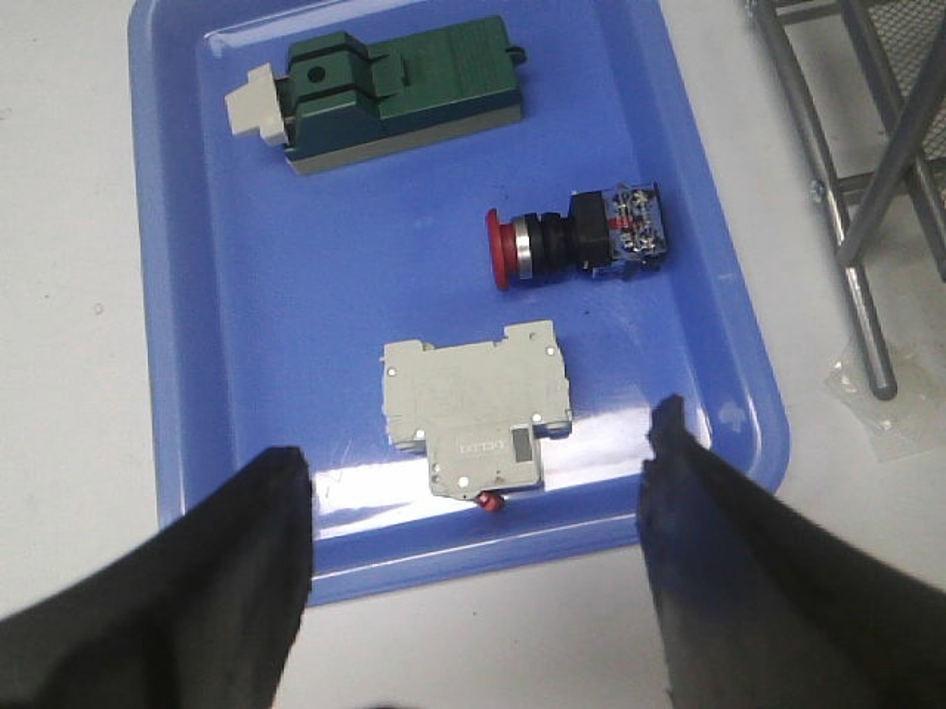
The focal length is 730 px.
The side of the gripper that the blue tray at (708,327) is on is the right.
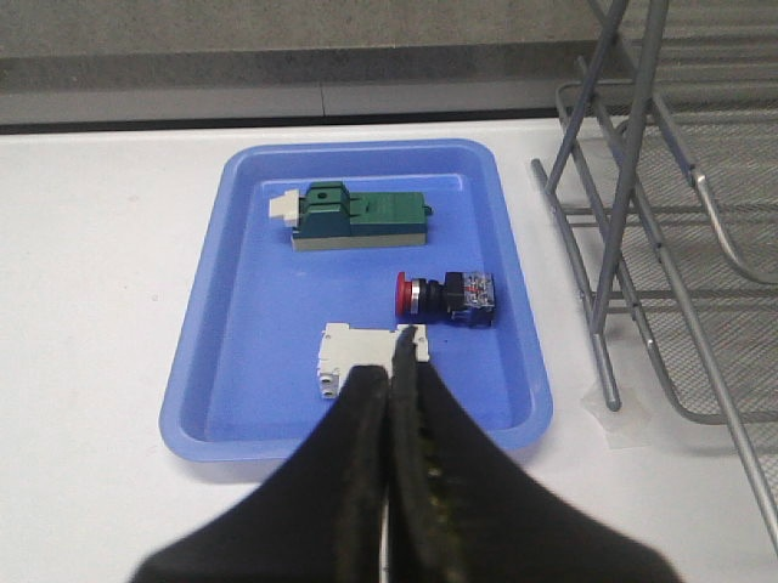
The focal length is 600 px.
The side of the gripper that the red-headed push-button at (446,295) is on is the right.
